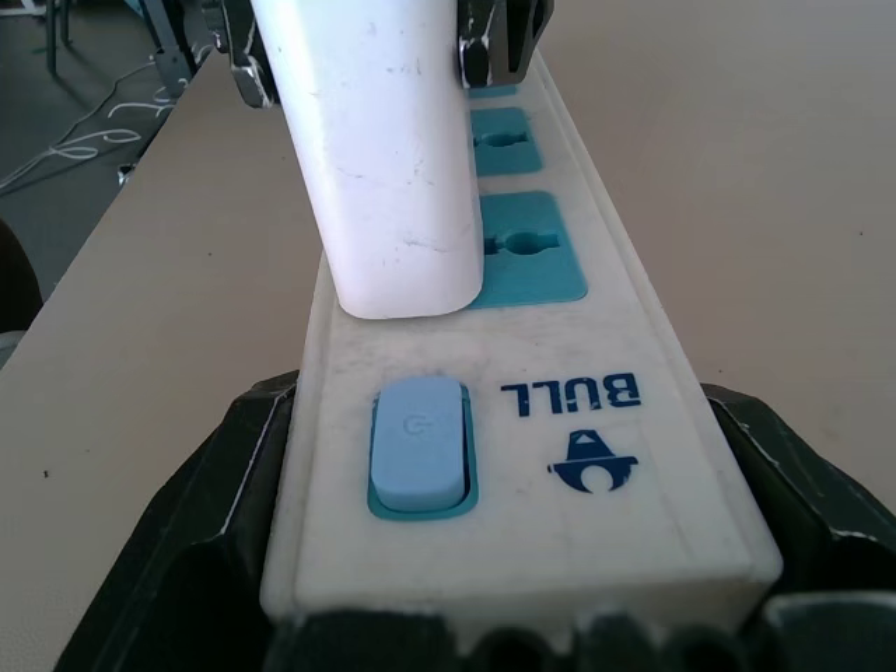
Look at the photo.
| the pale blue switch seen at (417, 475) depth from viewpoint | 0.06 meters |
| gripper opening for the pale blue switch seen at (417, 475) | 0.01 meters |
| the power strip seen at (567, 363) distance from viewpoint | 0.08 meters |
